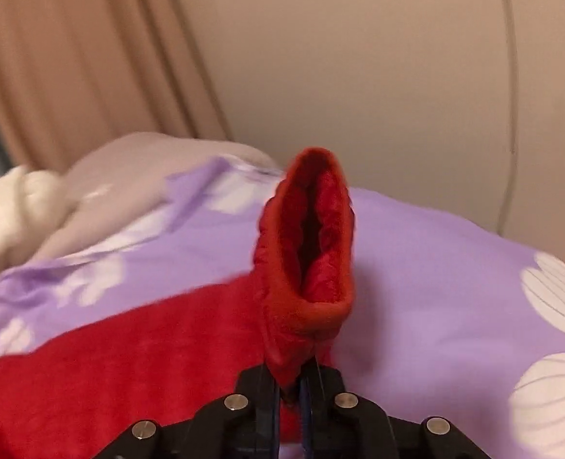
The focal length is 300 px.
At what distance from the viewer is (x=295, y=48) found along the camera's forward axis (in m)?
0.798

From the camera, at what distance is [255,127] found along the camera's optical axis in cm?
122.4

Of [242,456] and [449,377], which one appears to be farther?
[449,377]

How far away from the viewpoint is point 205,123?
133.0 cm

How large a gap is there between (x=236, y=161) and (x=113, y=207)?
0.235 m

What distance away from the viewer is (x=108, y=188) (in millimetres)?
579

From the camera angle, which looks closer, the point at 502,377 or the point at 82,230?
the point at 502,377

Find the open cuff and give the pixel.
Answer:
(312,245)

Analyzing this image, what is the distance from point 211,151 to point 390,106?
451mm

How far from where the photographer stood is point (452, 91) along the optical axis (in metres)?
0.518

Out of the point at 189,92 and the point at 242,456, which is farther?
the point at 189,92

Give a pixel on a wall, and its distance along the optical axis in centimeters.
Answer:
[360,56], 65.1 centimeters

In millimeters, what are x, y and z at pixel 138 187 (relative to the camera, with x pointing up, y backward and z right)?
(84, -505, -265)

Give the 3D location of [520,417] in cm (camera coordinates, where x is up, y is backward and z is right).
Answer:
(-9.3, -9.5, 12.6)

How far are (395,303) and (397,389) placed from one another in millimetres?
69

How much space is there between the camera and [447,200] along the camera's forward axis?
682 mm

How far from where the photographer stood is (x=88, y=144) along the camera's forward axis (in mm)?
1047

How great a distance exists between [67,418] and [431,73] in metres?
0.772

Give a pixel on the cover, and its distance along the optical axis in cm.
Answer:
[457,284], 18.5 cm

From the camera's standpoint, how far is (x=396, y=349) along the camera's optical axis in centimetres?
16.2
